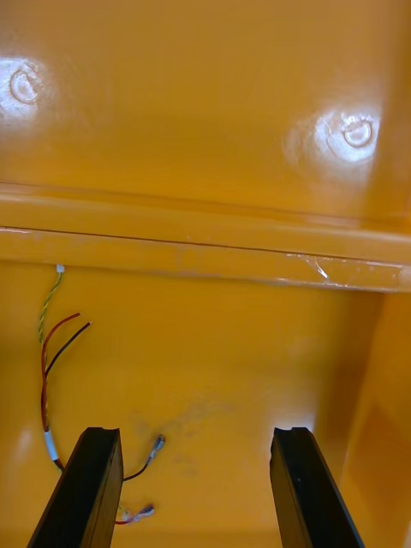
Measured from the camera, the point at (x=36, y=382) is 23.6 cm away.
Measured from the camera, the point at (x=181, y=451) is 25.8 cm away.
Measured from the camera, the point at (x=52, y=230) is 15.4 cm away.
